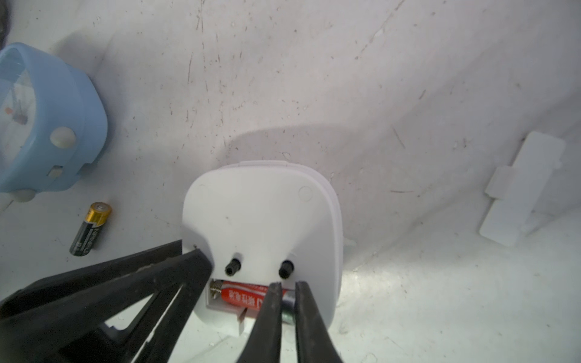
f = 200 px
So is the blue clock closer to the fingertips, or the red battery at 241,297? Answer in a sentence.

The red battery — that one's closer.

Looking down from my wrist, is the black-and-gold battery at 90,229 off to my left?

yep

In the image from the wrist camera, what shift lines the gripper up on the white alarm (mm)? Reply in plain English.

Needs 14 mm left and 22 mm up to point at the white alarm.

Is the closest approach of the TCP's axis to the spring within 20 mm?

nope

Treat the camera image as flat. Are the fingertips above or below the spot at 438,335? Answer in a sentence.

The fingertips appear above the spot at 438,335 in the camera image.

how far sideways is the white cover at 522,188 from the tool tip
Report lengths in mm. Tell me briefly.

Maybe 126 mm right.

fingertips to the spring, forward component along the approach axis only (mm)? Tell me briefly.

Around 16 mm to go.

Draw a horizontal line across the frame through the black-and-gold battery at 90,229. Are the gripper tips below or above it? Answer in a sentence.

In the frame, the gripper tips are below the black-and-gold battery at 90,229.

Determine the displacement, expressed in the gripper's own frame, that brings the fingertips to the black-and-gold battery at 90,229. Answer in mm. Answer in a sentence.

Measured from the fingertips in the tool frame, the black-and-gold battery at 90,229 lies 169 mm left, 27 mm down and 73 mm forward.

